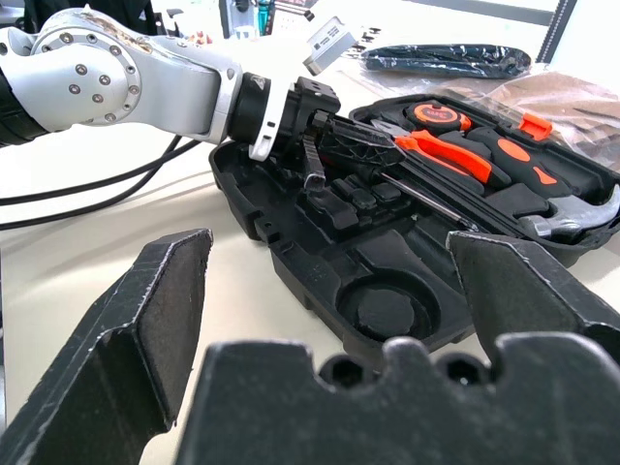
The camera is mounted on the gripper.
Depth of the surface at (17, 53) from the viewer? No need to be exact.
0.20 m.
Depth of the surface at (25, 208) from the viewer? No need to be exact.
0.31 m.
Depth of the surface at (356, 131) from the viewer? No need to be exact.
0.29 m.
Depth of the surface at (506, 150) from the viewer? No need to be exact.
0.34 m.
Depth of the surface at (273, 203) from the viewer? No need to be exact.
0.30 m.
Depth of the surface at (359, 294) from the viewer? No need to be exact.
0.23 m.
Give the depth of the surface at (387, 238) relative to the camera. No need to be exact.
0.25 m.
